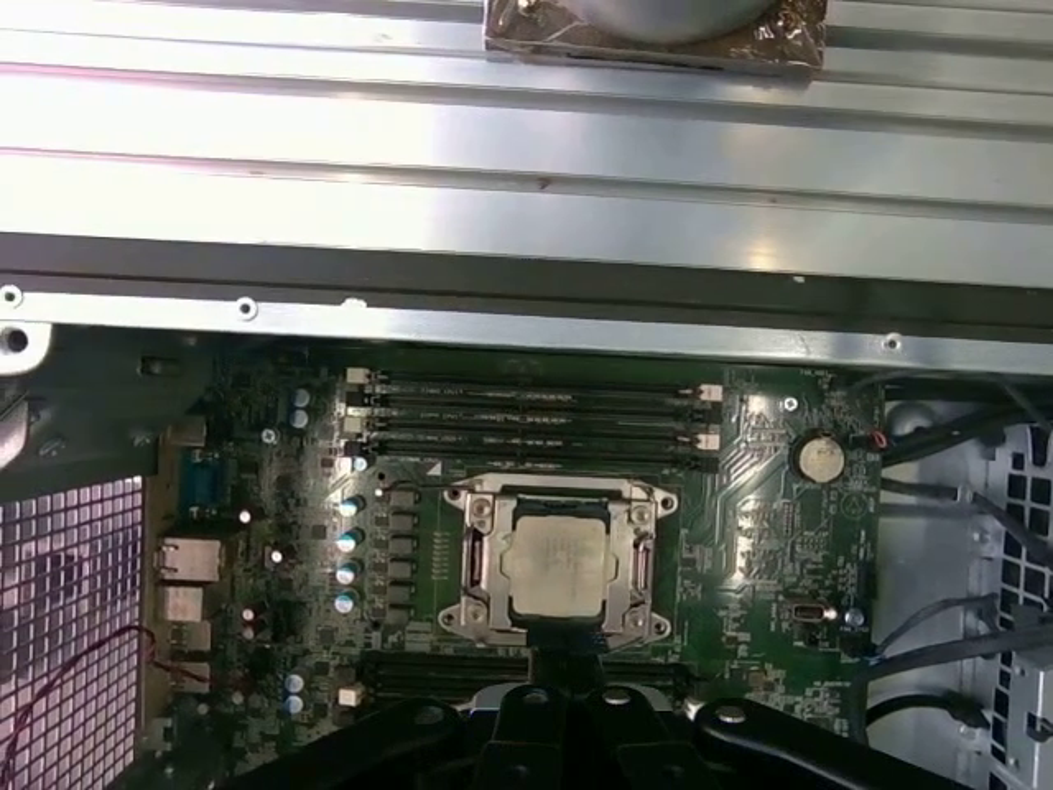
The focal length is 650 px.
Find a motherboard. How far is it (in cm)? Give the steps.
Location: (403, 517)
Opposite edges: (160, 557), (872, 557)
Span in pixels = 872 − 160 = 712 px
Real span ≈ 30.6 cm
Distance from the camera = focal length × real span ÷ span in pixels = 650 × 30.6 ÷ 712 = 27.9 cm
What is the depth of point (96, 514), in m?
0.223
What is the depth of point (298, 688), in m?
0.283
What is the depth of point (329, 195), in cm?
31.2
